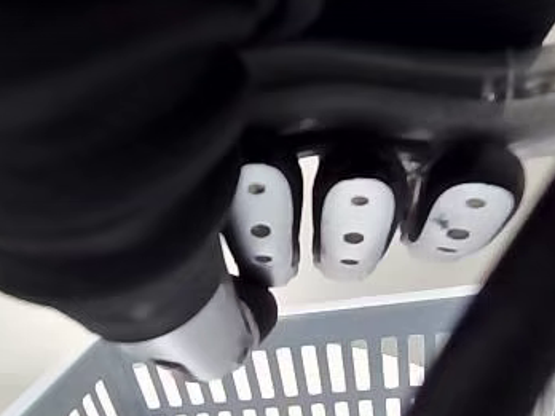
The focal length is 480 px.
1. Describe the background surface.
A plain, pale, off-white surface
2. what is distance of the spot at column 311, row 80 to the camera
7.7 centimetres
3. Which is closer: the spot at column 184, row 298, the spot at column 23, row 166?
The spot at column 23, row 166
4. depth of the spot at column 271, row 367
28.7 centimetres
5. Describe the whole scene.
Black robotic fingers with pale pads, several of them marked with dark oval holes, fill much of the view. Below them is a grey basket with rows of slots in its side, against a pale background. Parts of the image are dark and blurry.
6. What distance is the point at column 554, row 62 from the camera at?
7.7 centimetres
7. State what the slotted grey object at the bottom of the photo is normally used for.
Holding or carrying items
